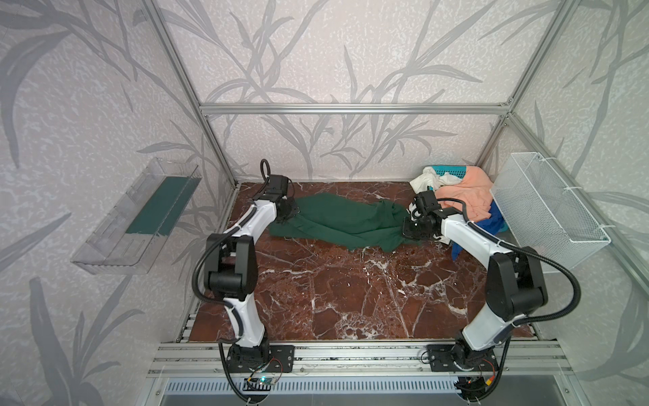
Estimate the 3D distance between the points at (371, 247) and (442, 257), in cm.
28.3
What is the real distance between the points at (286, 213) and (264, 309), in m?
0.34
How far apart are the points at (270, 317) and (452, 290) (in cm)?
64.5
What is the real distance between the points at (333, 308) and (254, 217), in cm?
44.7
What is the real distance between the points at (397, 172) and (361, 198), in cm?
24.5
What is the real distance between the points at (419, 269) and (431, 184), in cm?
37.2
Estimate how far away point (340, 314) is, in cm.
83.8
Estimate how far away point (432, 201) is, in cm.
75.2
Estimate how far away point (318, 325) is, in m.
0.82
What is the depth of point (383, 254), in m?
0.98
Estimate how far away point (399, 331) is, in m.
0.81
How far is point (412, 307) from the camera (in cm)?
85.6
